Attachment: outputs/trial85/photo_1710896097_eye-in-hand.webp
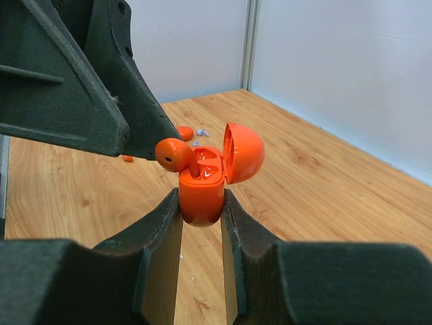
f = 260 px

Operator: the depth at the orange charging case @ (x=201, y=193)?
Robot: 10.8 centimeters.
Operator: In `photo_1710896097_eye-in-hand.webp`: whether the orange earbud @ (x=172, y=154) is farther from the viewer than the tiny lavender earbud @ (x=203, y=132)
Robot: No.
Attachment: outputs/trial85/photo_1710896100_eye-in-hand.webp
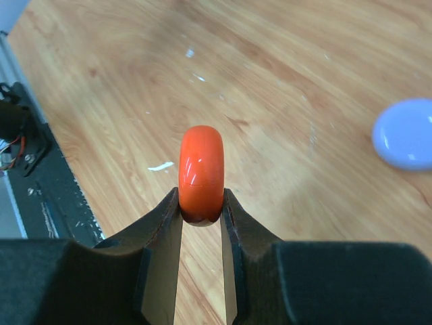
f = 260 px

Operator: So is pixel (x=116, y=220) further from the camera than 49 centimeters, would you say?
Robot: No.
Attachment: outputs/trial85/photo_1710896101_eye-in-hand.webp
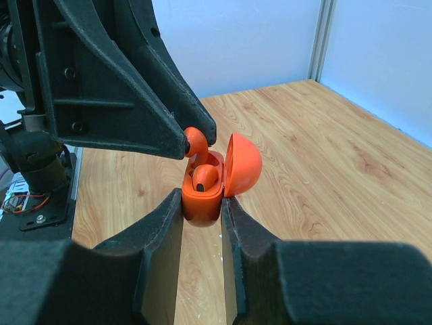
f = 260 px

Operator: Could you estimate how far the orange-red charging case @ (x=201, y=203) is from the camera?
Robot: 12.4 centimeters.
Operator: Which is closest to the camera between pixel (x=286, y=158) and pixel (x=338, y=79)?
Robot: Pixel (x=286, y=158).
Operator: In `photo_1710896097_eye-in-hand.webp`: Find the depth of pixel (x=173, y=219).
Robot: 10.3 centimeters.
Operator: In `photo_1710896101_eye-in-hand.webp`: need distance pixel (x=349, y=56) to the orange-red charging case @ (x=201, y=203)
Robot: 78.9 centimeters.
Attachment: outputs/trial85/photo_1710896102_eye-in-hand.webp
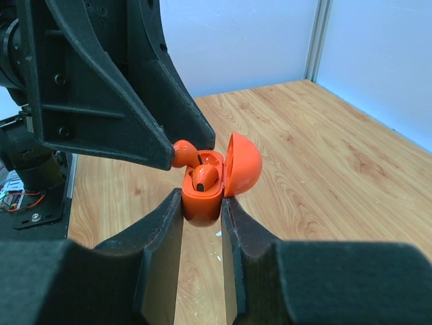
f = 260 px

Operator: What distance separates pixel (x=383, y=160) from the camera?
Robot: 53.0 centimeters.
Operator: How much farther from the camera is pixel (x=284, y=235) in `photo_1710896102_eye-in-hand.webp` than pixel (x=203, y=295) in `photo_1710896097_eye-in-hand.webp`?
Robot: 7.5 centimeters.
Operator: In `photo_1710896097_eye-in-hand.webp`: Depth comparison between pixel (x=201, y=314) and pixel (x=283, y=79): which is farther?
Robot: Pixel (x=283, y=79).
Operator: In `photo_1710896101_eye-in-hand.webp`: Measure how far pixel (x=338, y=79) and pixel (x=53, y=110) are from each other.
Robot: 83.6 centimeters.
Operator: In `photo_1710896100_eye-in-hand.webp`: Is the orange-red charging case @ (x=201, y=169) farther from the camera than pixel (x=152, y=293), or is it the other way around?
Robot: The orange-red charging case @ (x=201, y=169).
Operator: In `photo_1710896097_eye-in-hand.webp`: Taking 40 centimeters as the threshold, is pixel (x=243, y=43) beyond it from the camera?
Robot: Yes.
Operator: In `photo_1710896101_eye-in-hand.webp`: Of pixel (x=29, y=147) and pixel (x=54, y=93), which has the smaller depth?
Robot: Pixel (x=54, y=93).
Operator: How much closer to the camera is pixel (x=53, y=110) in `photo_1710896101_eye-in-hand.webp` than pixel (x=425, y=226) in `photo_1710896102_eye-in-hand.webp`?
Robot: 26.2 centimeters.
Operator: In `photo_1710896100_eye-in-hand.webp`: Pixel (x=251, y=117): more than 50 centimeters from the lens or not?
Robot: No.
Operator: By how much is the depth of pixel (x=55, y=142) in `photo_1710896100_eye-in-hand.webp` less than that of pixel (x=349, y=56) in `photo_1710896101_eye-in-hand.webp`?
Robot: 33.5 centimeters.
